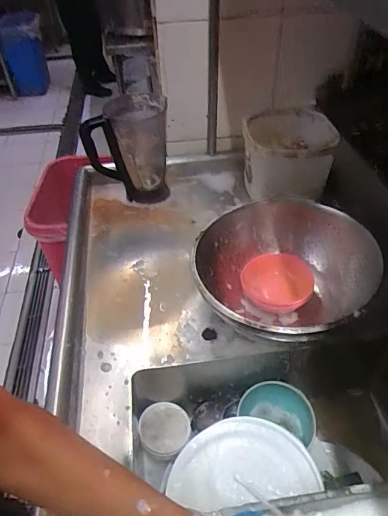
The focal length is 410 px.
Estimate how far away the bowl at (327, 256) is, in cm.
79.2
